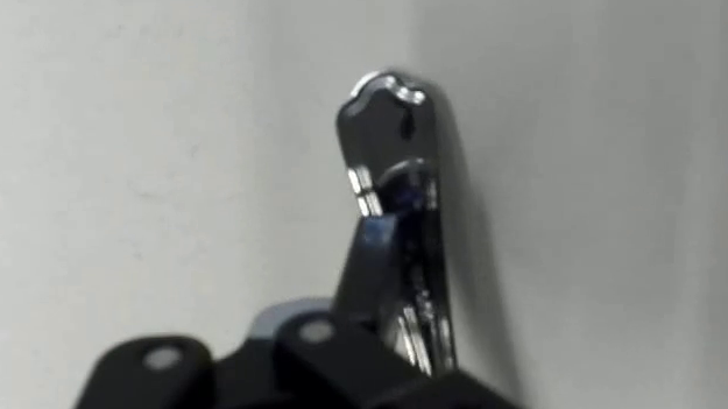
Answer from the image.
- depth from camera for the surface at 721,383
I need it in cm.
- Around 19.0 cm.
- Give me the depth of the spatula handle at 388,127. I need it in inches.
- 6.8 in or so.
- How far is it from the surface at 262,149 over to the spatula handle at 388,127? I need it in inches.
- About 1.0 in, straight-line.
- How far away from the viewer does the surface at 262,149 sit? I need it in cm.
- The depth is 17.7 cm.
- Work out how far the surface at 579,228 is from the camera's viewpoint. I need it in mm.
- Around 180 mm.
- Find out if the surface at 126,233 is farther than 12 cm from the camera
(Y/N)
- Y
